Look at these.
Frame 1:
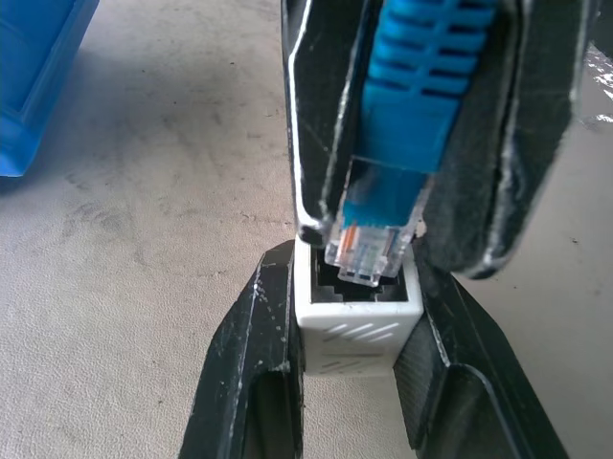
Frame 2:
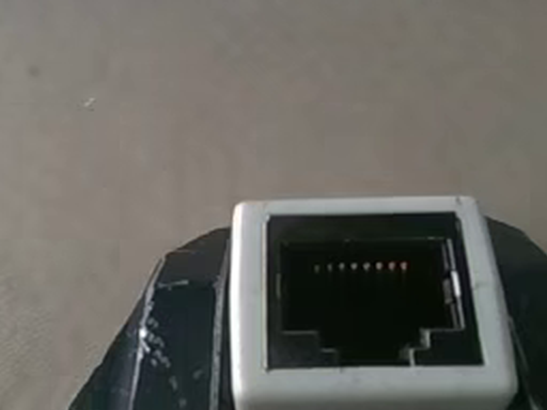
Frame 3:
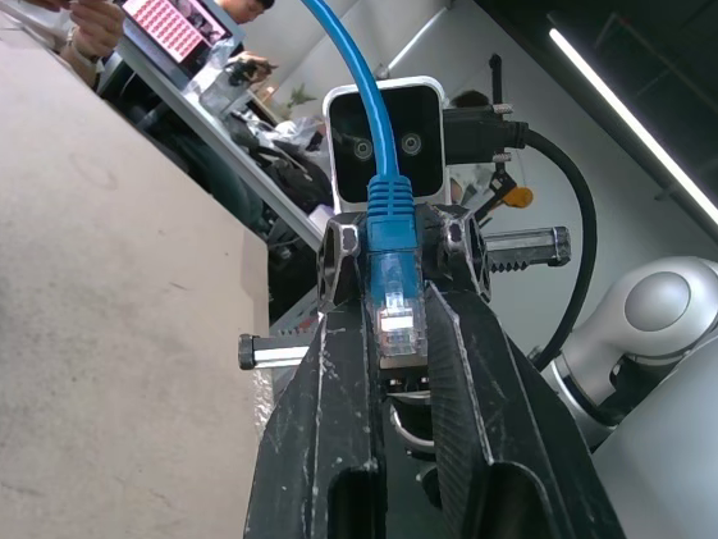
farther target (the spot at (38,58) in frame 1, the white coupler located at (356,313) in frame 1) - The spot at (38,58) in frame 1.
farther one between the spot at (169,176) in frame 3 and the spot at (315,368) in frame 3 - The spot at (169,176) in frame 3.
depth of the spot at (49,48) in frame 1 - 122 mm.
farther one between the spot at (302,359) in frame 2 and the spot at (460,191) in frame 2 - The spot at (460,191) in frame 2.
